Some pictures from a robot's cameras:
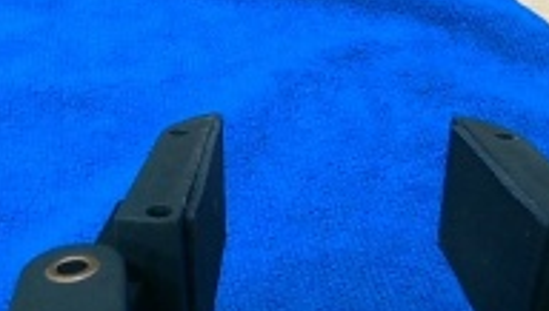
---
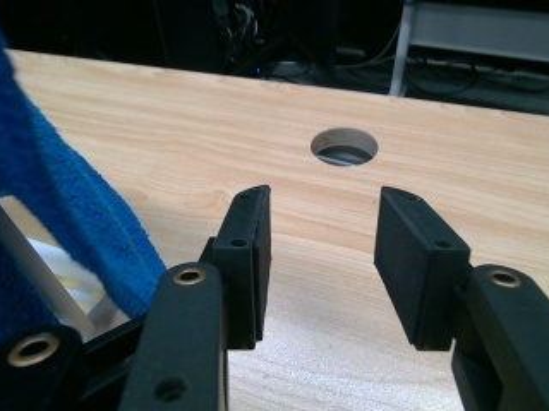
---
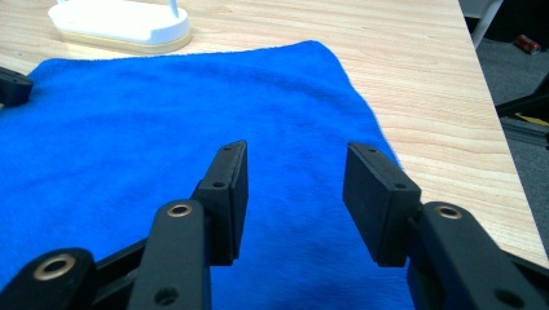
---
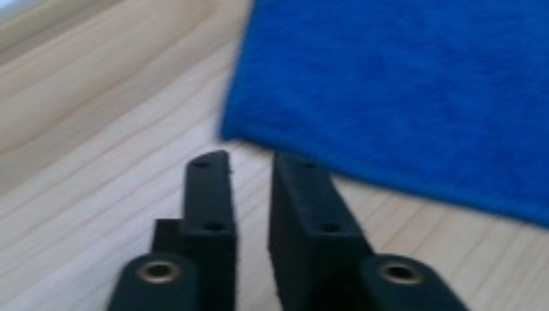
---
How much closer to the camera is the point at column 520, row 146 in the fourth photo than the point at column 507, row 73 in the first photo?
37 mm

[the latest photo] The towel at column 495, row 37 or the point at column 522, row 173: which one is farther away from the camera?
the towel at column 495, row 37

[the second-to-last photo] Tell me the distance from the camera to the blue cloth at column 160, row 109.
around 228 mm

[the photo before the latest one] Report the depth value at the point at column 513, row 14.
around 1590 mm

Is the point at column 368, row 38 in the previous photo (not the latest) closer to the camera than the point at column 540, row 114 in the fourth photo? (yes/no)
no

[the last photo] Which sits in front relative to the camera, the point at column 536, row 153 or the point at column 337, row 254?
the point at column 337, row 254

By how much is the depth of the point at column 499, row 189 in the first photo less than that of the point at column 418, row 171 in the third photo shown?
102 mm

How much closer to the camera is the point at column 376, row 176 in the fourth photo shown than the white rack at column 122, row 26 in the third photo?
156 mm

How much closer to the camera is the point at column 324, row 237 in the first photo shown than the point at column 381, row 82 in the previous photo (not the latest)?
89 mm

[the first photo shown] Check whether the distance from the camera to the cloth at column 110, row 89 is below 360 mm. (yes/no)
yes

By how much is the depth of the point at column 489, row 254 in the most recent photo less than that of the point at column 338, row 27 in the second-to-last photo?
186 mm

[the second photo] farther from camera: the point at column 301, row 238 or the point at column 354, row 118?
the point at column 354, row 118

